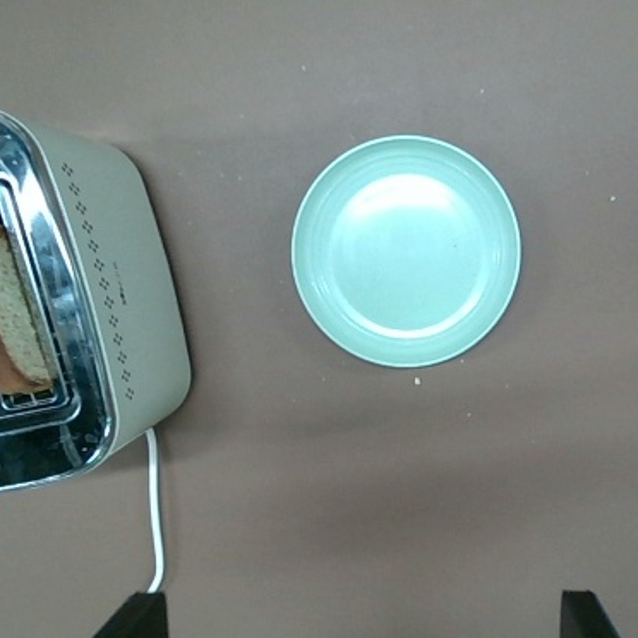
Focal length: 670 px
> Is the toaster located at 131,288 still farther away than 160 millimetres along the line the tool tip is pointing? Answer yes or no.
Yes.
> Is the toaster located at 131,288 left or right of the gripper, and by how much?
Left by 200 millimetres.
